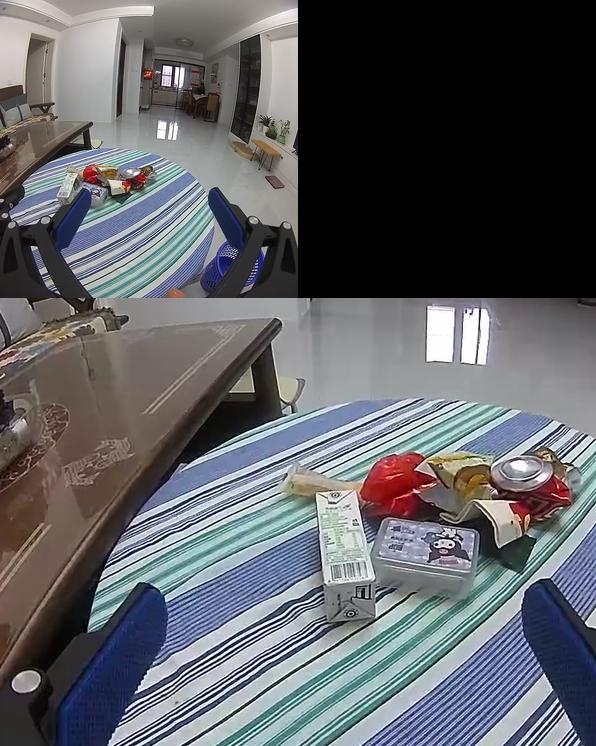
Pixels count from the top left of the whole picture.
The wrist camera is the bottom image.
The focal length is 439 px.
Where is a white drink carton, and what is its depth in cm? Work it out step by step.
Pixel: (344, 554)
Edges: (320, 558), (370, 554)
Size in the image = sqrt((370 - 320)^2 + (558 - 554)^2) = 50 px
Physical size: about 4.1 cm
Distance = focal length * physical size / size in the image = 439 * 4.1 / 50 = 36.0 cm
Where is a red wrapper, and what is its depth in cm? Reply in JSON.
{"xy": [394, 481], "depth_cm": 44.3}
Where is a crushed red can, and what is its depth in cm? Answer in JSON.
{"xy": [525, 477], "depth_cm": 41.7}
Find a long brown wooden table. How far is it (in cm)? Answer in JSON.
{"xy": [24, 491], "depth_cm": 46.1}
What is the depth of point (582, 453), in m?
0.53
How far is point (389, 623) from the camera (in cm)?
34.6
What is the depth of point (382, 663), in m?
0.32
